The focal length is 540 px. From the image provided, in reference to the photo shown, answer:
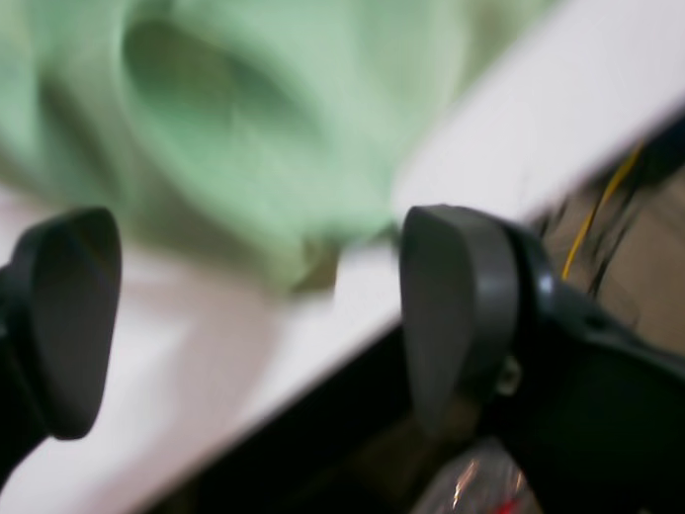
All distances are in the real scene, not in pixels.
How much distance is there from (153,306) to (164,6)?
0.283 feet

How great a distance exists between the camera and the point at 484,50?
0.537ft

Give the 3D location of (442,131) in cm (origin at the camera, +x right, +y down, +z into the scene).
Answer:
(3.0, -3.8, 17.1)

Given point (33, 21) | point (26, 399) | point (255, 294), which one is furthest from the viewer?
point (255, 294)

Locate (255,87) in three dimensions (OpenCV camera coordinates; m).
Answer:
(-0.024, -0.046, 0.145)

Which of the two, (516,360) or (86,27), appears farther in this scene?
(86,27)

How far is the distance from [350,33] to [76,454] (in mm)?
162

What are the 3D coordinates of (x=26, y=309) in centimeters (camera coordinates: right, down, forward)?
(-4.5, 0.7, 7.1)

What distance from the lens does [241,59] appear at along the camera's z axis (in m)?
0.141

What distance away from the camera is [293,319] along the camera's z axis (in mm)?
181

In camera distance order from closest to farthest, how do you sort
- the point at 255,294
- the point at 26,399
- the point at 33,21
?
1. the point at 26,399
2. the point at 33,21
3. the point at 255,294

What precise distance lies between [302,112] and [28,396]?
4.09 inches

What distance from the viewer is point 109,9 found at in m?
0.129

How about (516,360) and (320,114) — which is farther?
(320,114)

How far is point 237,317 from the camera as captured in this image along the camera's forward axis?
0.572ft

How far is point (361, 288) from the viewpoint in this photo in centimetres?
18.4

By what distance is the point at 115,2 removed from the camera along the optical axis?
0.129 m

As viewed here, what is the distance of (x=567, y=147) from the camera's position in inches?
7.02

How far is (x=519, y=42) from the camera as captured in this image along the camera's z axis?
0.165 meters

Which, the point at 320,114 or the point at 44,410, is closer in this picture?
the point at 44,410

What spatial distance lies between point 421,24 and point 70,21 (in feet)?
0.305

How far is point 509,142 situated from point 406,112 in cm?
3.5
